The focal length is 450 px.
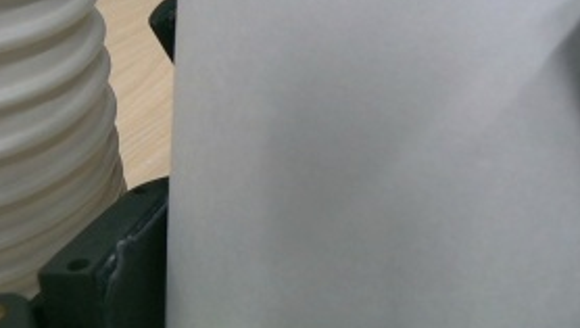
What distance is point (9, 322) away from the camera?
2.55 inches

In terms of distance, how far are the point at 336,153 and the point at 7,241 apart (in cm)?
10.2

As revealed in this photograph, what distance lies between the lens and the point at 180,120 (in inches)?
2.74

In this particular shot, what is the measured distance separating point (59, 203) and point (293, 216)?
9.4 cm

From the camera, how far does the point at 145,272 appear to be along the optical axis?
7.7 cm

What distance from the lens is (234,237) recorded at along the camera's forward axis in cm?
6.4

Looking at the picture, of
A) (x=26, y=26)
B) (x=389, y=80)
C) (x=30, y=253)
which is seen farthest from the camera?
(x=30, y=253)

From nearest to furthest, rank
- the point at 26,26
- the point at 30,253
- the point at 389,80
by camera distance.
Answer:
the point at 389,80
the point at 26,26
the point at 30,253

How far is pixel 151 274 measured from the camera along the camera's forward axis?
0.079 m

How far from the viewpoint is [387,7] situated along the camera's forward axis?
0.051 m

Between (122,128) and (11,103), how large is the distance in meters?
0.232

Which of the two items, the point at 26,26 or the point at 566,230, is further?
the point at 26,26

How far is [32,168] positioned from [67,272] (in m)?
0.060

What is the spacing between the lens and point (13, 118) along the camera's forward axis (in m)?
0.106

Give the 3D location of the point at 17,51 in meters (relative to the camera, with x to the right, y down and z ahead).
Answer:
(-0.058, -0.024, 0.102)

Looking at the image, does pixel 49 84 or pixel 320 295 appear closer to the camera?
pixel 320 295

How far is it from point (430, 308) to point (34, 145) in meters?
0.099

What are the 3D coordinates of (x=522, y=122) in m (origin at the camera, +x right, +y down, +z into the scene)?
(0.028, -0.005, 0.052)

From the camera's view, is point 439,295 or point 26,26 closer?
point 439,295

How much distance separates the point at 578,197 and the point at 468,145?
1.8cm

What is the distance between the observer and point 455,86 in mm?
51

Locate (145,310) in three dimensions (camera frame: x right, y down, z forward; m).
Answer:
(-0.024, 0.024, 0.077)

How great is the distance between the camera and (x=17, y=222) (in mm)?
120
